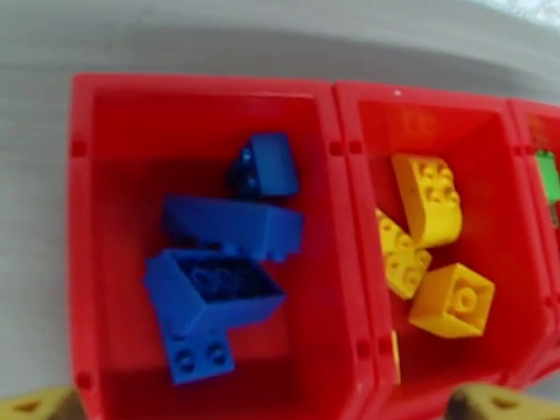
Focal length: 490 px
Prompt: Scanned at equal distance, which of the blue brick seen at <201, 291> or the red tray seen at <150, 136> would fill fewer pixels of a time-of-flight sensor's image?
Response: the blue brick

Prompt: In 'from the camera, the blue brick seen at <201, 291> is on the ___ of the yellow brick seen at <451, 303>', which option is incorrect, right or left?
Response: right

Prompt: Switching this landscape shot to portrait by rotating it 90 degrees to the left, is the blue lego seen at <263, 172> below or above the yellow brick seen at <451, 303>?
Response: below

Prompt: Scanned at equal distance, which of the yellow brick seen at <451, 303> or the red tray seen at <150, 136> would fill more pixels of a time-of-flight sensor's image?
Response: the red tray

